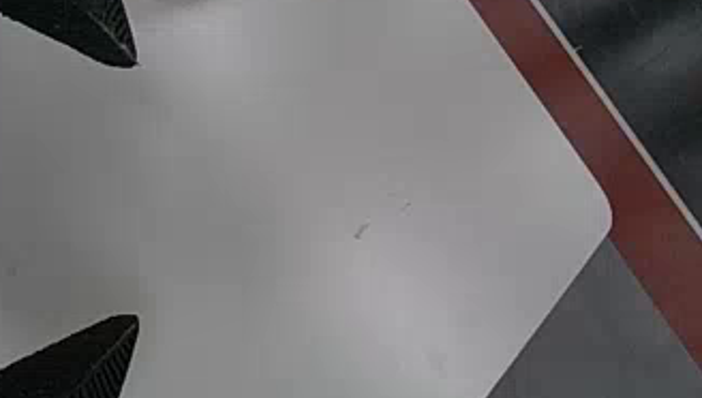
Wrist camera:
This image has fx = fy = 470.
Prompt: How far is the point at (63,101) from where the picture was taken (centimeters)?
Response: 23.9 centimeters

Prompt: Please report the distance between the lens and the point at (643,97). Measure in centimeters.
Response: 303.0 centimeters

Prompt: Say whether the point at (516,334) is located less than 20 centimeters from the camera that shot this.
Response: no

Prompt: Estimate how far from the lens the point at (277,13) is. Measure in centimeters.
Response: 35.5 centimeters

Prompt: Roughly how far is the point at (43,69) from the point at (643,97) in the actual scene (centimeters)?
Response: 349.6 centimeters

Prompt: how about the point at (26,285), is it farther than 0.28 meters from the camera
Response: no

